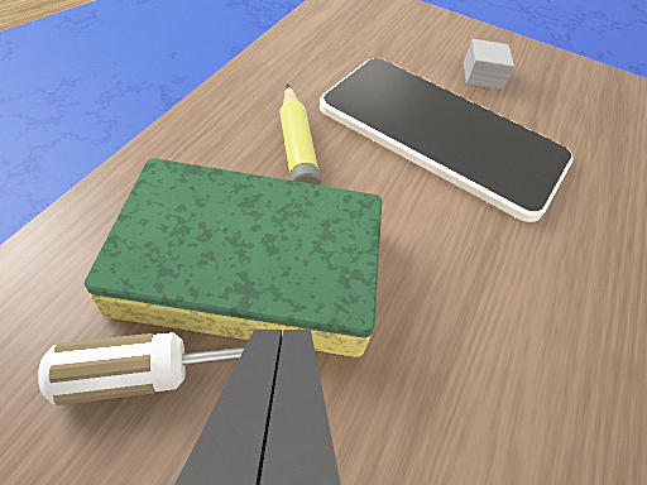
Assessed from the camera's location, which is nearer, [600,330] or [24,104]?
[600,330]

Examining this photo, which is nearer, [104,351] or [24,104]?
[104,351]

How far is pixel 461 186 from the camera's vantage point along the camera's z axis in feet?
0.869

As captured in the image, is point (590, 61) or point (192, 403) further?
point (590, 61)

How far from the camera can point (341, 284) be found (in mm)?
189

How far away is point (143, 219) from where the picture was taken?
0.198 meters

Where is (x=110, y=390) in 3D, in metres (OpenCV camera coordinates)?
(-0.076, 0.053, 0.165)

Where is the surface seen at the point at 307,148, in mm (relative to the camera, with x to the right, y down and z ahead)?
(-9, -52, 252)

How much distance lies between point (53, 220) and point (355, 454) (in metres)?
0.178

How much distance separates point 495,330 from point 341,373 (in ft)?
0.252

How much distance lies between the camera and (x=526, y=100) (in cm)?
32.9

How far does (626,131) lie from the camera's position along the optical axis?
31.9cm

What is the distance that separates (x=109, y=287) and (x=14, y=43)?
0.235 meters

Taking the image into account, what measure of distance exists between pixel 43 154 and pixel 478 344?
24.6cm

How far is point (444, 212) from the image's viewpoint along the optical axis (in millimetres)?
255

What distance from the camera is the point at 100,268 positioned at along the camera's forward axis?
0.182 m

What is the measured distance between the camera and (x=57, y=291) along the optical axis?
203 millimetres
